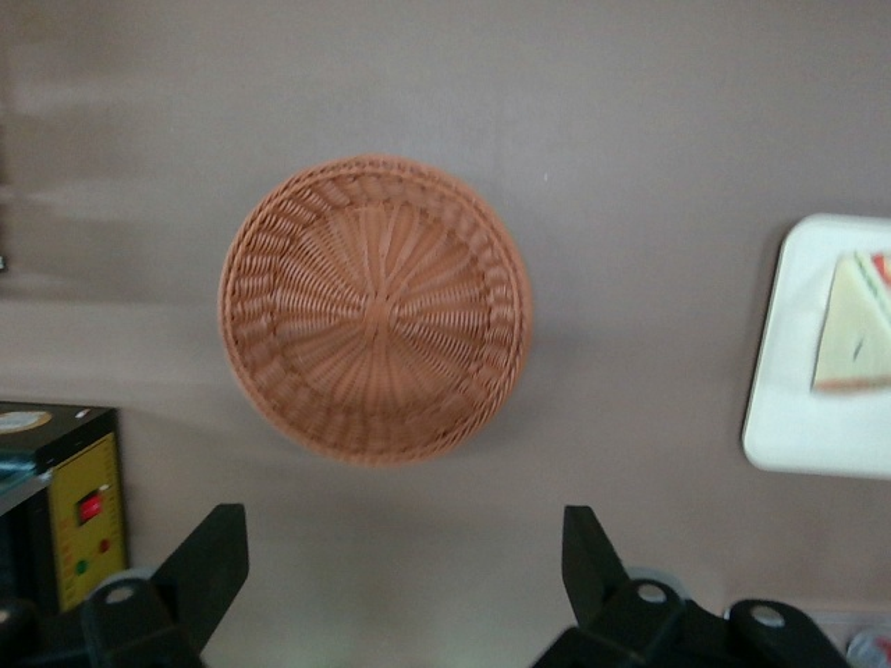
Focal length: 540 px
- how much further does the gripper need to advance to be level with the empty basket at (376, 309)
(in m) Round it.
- About 0.39m, forward only.
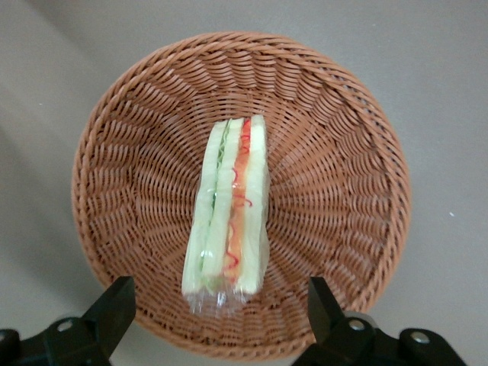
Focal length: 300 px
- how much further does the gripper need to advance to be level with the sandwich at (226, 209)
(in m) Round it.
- About 0.05m, forward only.
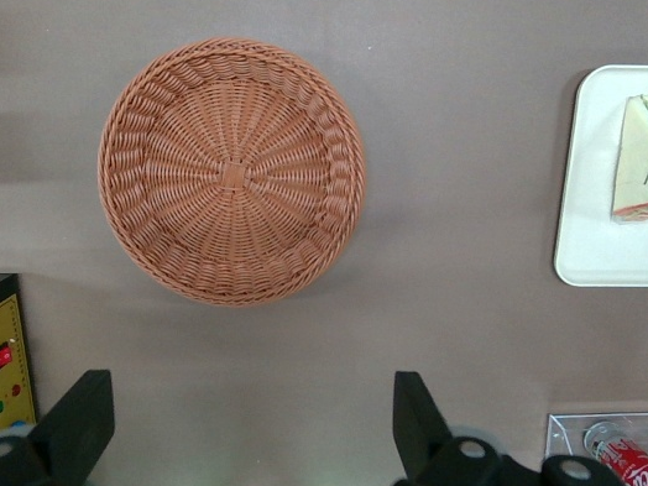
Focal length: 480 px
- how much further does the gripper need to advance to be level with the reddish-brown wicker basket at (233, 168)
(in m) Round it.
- About 0.41m, forward only.
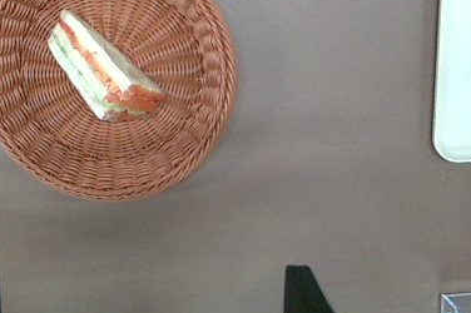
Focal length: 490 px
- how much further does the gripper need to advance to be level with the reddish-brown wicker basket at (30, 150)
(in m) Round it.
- About 0.41m, forward only.
